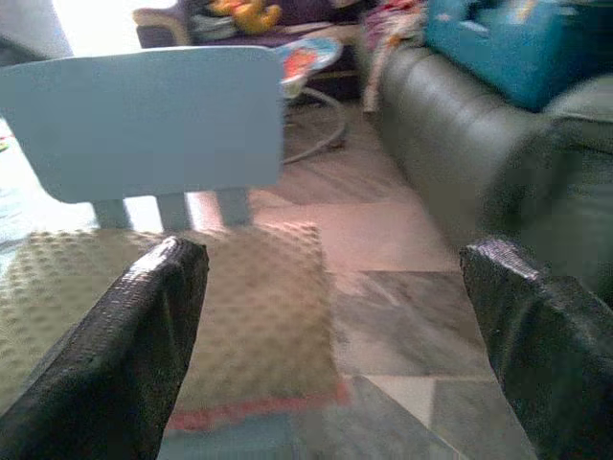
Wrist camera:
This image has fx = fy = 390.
### Not the pixel distance, the real one: how far is pixel [244, 326] from pixel [93, 273]?
(1) 14.8 cm (2) 33.7 cm (3) 9.8 cm (4) 22.3 cm
4

### Tell me the distance from the viewpoint to pixel [126, 211].
(1) 58.2 cm (2) 87.9 cm
1

### Work out how far pixel [57, 320] is from pixel [220, 88].
(1) 72.9 cm (2) 33.9 cm (3) 15.8 cm (4) 156.8 cm
2

### please estimate depth for pixel [57, 320]
(1) 28.6 cm (2) 107.0 cm (3) 68.9 cm (4) 44.4 cm
4

### Check if pixel [244, 326] is closer to camera than pixel [122, 156].
(1) Yes (2) No
1

### What's the z-distance of pixel [220, 88] from the camera?
(1) 23.7 cm (2) 34.6 cm (3) 50.5 cm
3

### How far is pixel [119, 71] from pixel [126, 211]?
(1) 47.6 cm (2) 30.8 cm (3) 12.9 cm (4) 19.9 cm
4

### Work out how far pixel [119, 71] is from the camera's viewpoint.
(1) 94.8 cm (2) 48.6 cm
2

